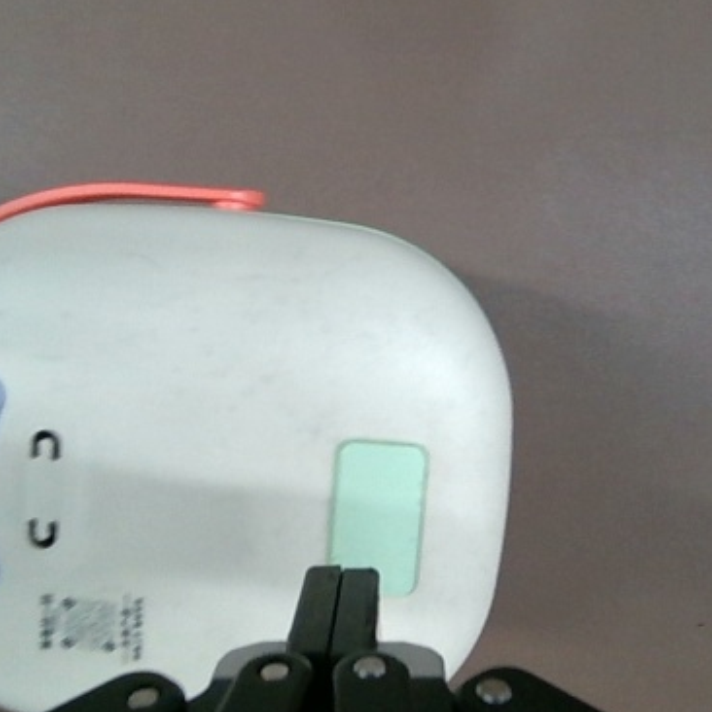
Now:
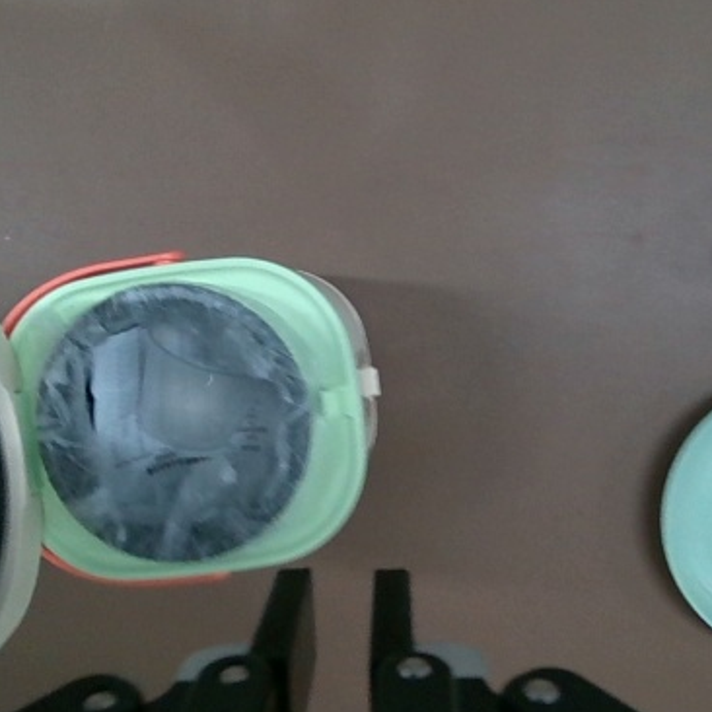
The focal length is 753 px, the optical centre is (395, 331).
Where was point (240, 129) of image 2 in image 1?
[330, 27]
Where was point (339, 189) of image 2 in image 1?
[456, 137]
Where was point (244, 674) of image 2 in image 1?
on the gripper
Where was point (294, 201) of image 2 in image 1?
[390, 142]
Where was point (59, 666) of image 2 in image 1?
out of view
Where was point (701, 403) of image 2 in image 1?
out of view
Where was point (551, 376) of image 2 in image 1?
[699, 441]
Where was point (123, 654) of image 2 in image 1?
out of view
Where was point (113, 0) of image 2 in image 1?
out of view
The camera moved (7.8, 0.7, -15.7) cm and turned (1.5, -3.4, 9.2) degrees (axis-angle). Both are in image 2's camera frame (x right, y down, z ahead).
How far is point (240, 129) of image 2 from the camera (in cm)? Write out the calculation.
In image 1: (330, 27)
Lens distortion: small
Without the rotation = (330, 27) rotated by (-1.5, 3.4, -9.2) degrees = (330, 62)
Parallax in x = 330 − 240 = 90 px
Pixels from centre = 330 − 395 = -65 px
Depth = (focal length × move right − pixels from centre × move ahead) / parallax = (753 × 7.8 − (-65) × (-15.7)) / 90 = (5873.4 − 1020.5) / 90 = 4852.9 / 90 = 53.9 cm
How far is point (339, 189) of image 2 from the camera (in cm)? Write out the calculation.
In image 1: (456, 137)
Lens distortion: small
Without the rotation = (456, 137) rotated by (-1.5, 3.4, -9.2) degrees = (470, 146)
Parallax in x = 470 − 339 = 131 px
Pixels from centre = 470 − 395 = 75 px
Depth = (focal length × move right − pixels from centre × move ahead) / parallax = (753 × 7.8 − 75 × (-15.7)) / 131 = (5873.4 − (-1177.5)) / 131 = 7050.9 / 131 = 53.8 cm
